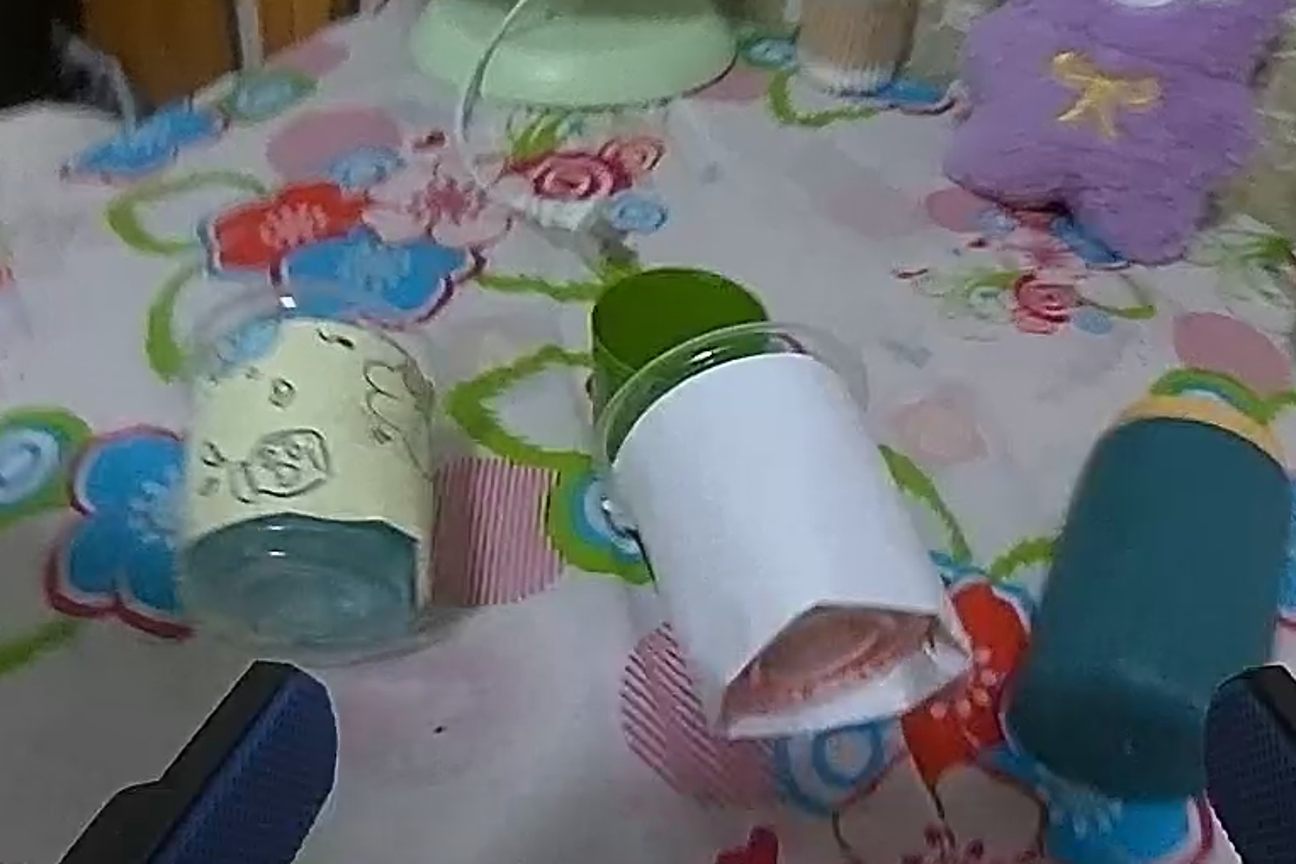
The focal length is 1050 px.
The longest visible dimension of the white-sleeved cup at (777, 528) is 11 cm.
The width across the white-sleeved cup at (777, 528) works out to 6 cm.
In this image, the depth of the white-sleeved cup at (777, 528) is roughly 23 cm.
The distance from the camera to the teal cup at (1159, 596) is 24 cm.
